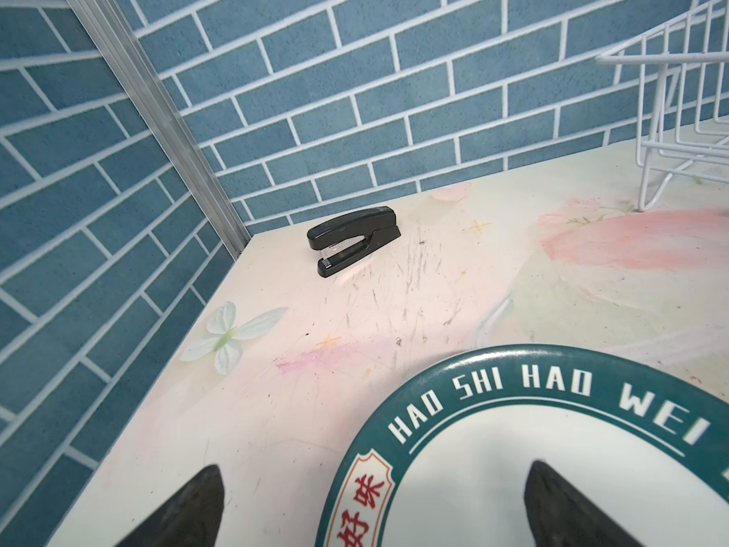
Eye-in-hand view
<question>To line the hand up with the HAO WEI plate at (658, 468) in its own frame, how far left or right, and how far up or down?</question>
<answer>118 mm right and 25 mm down</answer>
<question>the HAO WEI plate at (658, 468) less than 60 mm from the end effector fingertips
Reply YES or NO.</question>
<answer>NO</answer>
